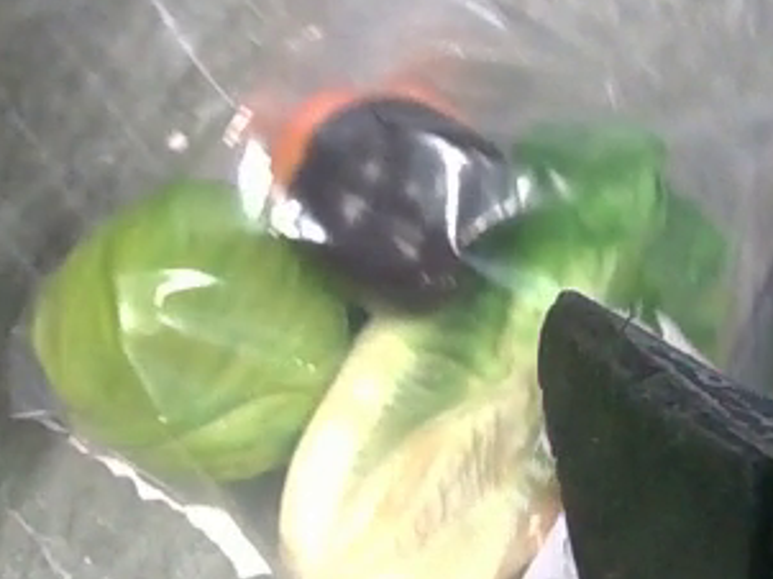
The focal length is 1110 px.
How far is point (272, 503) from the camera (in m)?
0.39
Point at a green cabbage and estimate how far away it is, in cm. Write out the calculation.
Pixel: (185, 316)
Edges: (82, 241), (293, 444)
Size in pixels = √((293 − 82)² + (444 − 241)²) = 293 px
Real size ≈ 8.9 cm
Depth = focal length × real size ÷ size in pixels = 1110 × 8.9 ÷ 293 = 33.7 cm
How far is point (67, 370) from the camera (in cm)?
33.6
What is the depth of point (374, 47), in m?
0.46
